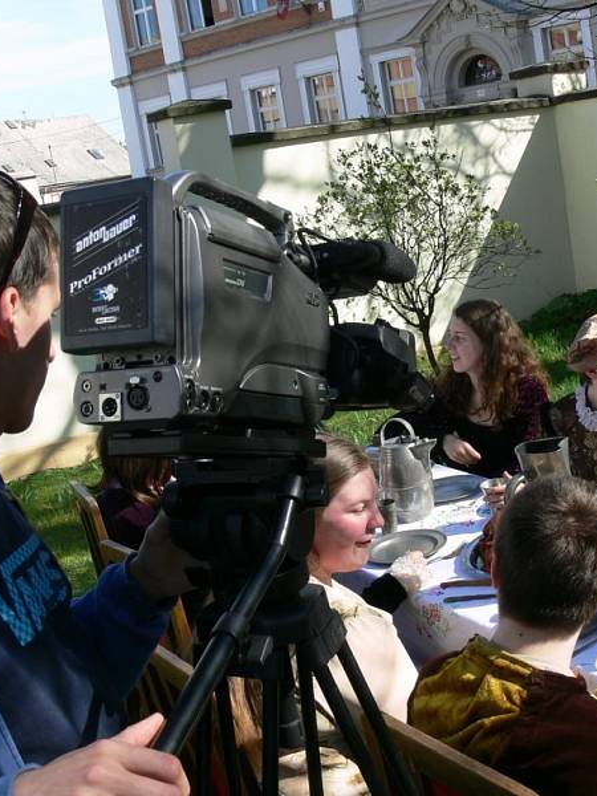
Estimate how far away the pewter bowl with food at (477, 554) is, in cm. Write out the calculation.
Edges: (480, 534), (477, 573)
Real size ~ 11.3 cm
Size in the image = sqrt((480 - 477)**2 + (573 - 534)**2) = 39 px
Focal length ~ 1010 px
Distance from the camera = focal length * real size / size in the image = 1010 * 11.3 / 39 = 292.6 cm
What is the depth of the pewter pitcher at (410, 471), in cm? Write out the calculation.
Edges: (402, 418), (400, 524)
Real size ~ 35.5 cm
Size in the image = sqrt((402 - 400)**2 + (524 - 418)**2) = 106 px
Distance from the camera = focal length * real size / size in the image = 1010 * 35.5 / 106 = 338.3 cm
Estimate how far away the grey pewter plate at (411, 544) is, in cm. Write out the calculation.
Edges: (369, 554), (446, 537)
Real size ~ 24.5 cm
Size in the image = sqrt((446 - 369)**2 + (554 - 537)**2) = 79 px
Distance from the camera = focal length * real size / size in the image = 1010 * 24.5 / 79 = 313.2 cm
